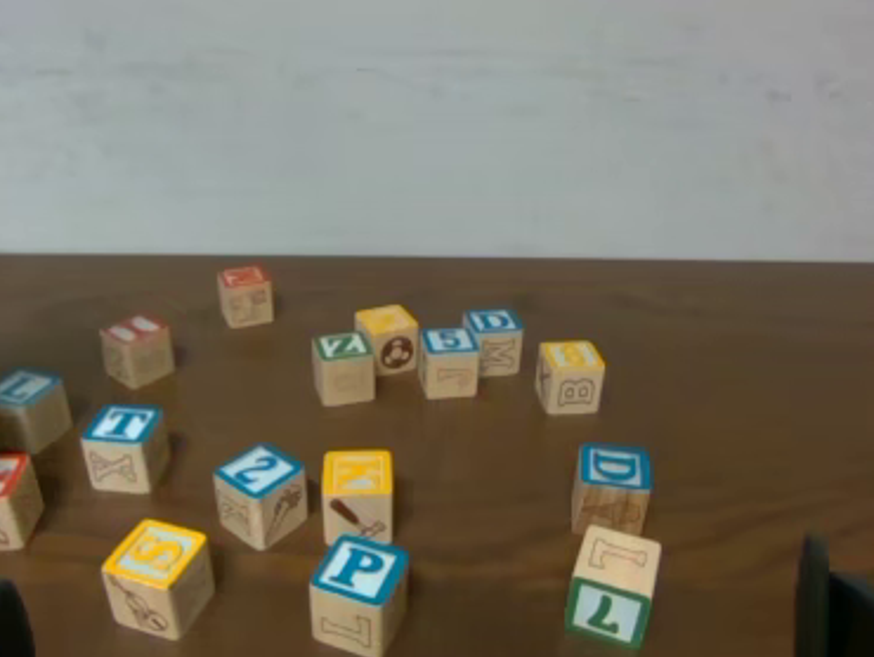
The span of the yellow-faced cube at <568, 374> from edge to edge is 3.6 centimeters.
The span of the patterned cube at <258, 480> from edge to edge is 4.4 centimeters.
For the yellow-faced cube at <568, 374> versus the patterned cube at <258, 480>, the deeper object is the yellow-faced cube.
